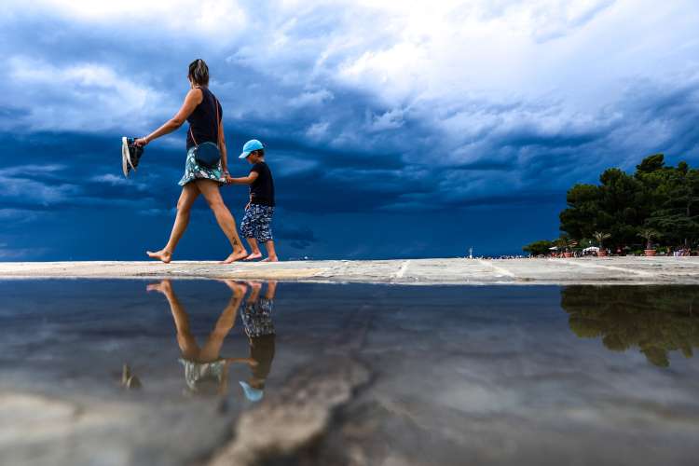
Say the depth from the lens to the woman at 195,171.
~3.69 meters
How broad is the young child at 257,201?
~0.23 meters
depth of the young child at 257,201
~4.71 meters
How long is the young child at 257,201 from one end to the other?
~1.11 meters
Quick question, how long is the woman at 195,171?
~1.47 meters
